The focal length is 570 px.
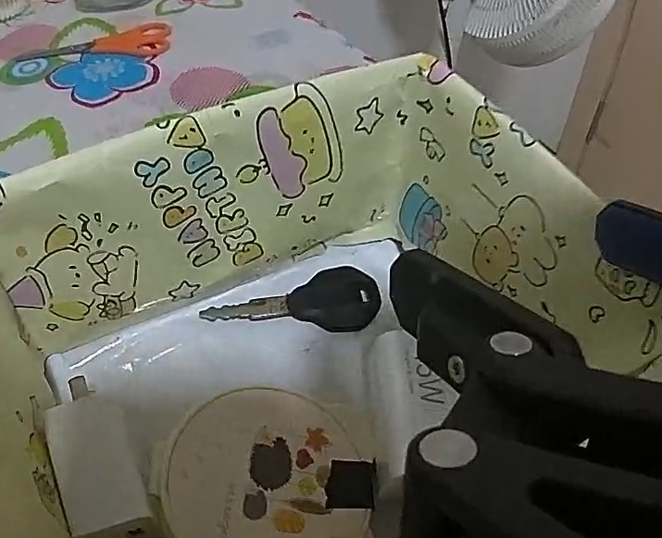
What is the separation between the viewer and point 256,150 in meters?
0.20

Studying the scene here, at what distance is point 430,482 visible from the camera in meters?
0.06

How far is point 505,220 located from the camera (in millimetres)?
201

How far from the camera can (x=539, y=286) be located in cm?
19.6

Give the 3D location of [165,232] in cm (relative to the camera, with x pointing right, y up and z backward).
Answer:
(-5.8, 1.3, -19.5)

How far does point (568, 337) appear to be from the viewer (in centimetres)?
8.6

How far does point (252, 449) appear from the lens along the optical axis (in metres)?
0.18

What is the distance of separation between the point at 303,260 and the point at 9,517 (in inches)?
6.60

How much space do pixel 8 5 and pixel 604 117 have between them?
1207mm

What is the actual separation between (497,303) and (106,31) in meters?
0.43

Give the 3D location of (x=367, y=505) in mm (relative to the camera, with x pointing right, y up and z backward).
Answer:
(15, -81, -186)

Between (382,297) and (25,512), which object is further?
(382,297)

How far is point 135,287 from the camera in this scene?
0.672ft

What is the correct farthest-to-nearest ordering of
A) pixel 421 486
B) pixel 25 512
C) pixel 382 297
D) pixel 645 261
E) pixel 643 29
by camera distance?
pixel 643 29 > pixel 382 297 > pixel 645 261 > pixel 25 512 > pixel 421 486

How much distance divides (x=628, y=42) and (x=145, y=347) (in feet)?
3.89

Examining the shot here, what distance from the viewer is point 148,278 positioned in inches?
8.08

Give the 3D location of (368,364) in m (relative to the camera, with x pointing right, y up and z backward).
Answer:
(0.016, -0.039, -0.231)

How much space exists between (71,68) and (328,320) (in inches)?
11.24

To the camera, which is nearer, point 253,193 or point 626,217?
point 626,217

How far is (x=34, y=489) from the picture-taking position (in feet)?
0.43

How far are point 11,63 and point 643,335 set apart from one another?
451 mm

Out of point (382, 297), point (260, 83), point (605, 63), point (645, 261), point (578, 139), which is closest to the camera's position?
point (645, 261)
